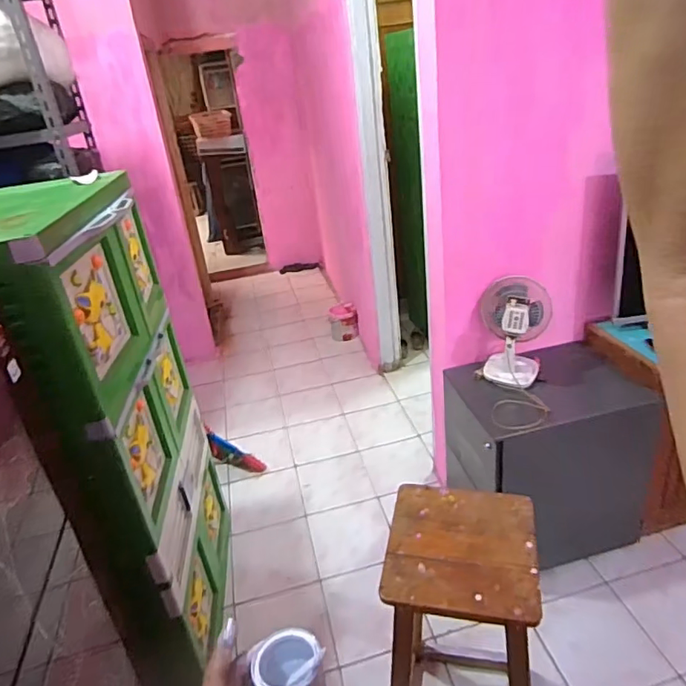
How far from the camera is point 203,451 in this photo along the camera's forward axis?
1.856 metres

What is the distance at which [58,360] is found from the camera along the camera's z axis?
975 millimetres

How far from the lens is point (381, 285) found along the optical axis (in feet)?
8.762

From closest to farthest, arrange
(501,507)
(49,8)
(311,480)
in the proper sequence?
(501,507) < (49,8) < (311,480)

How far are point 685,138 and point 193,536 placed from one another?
1661 mm

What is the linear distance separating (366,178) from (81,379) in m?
1.807

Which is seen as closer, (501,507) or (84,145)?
(501,507)

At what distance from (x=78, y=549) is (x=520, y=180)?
1.415 meters

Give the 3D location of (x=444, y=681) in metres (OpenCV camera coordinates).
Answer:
(0.289, 0.956, 1.566)

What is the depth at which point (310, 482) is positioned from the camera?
2446 mm

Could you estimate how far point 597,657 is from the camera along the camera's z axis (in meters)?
1.494

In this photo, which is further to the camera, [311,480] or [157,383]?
[311,480]

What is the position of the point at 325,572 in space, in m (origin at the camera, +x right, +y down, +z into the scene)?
(-0.061, 0.801, 1.913)

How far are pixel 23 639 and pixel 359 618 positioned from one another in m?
1.174

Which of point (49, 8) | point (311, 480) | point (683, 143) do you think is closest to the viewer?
point (683, 143)

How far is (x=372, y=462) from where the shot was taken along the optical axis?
232.3cm

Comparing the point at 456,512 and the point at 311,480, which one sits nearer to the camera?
the point at 456,512

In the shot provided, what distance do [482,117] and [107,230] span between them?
102.9cm

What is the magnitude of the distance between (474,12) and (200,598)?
1.812 meters

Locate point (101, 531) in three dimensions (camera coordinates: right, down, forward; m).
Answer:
(-0.506, 0.389, 1.125)

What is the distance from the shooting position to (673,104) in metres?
0.221

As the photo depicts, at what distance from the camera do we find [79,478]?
1.060m

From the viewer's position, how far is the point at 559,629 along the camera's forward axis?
5.063 ft
